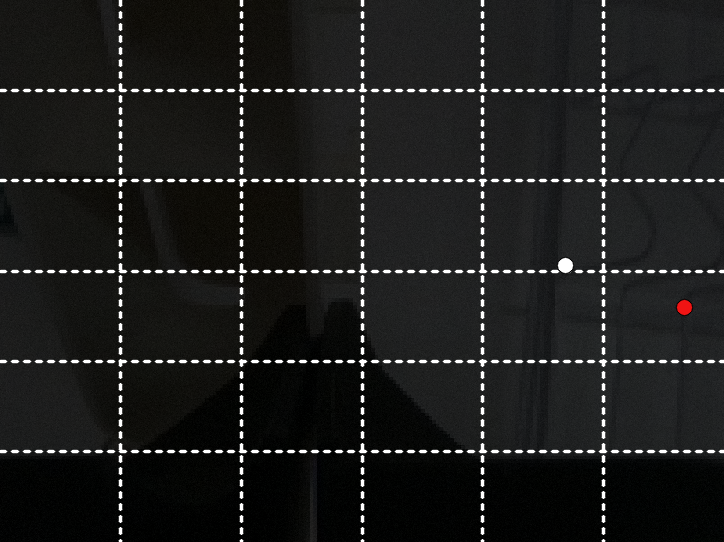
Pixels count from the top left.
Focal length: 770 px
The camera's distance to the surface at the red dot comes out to 39 cm.
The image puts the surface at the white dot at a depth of 39 cm.
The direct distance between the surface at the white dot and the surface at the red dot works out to 6 cm.
